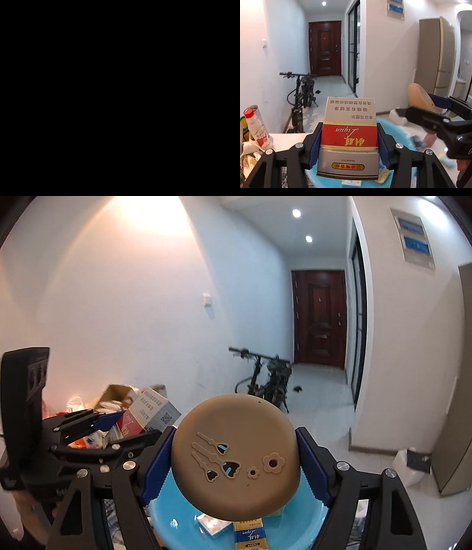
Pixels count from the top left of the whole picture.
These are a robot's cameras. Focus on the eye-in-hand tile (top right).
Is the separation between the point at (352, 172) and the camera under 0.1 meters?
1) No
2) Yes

2) Yes

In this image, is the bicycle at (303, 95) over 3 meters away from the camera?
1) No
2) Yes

1) No

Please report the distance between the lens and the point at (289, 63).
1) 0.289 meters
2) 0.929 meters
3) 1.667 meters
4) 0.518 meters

3) 1.667 meters

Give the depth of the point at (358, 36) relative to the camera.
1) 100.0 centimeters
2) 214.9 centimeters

2) 214.9 centimeters

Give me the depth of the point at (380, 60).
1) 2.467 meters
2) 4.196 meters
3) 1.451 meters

3) 1.451 meters

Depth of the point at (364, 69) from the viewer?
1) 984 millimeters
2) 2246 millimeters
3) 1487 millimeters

3) 1487 millimeters

